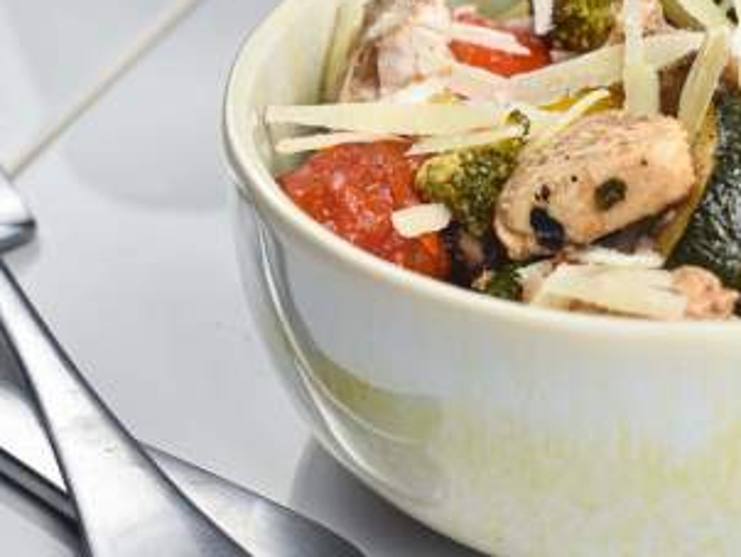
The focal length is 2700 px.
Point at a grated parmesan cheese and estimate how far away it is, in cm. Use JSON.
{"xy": [391, 119], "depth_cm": 38.6}
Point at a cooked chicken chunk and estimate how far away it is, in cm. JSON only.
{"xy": [592, 182], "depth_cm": 36.3}
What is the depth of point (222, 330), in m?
0.45
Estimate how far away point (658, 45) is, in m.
0.39
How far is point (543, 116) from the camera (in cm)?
38.7
